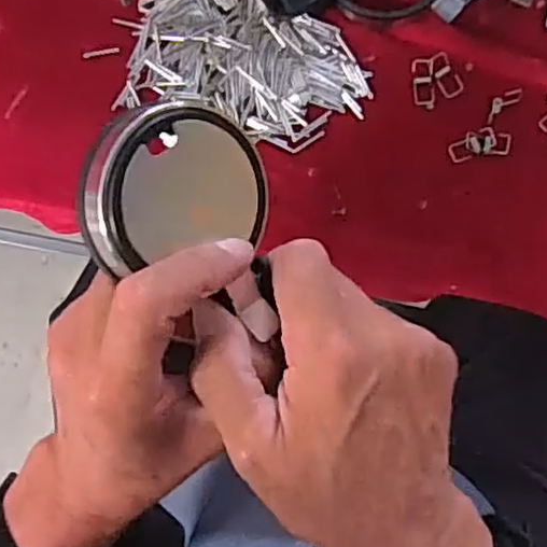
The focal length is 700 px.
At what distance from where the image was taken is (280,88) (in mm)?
389

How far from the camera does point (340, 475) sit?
0.827 feet

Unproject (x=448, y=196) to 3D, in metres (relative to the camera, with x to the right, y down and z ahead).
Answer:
(0.094, -0.042, 0.388)

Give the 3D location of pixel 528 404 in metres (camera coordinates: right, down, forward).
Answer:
(0.212, 0.110, 0.600)

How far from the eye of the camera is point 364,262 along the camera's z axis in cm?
38.7

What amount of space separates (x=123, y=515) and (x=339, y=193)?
20.0 centimetres

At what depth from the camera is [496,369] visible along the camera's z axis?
603 mm

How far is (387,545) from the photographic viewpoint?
260 millimetres

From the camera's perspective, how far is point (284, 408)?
10.15 inches

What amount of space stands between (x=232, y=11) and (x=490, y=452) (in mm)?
404

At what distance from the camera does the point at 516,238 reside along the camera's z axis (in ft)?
1.263

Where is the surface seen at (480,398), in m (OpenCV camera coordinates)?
(0.172, 0.105, 0.597)

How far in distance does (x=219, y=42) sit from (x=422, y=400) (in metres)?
0.231

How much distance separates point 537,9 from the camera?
39.1cm

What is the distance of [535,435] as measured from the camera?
0.593 meters
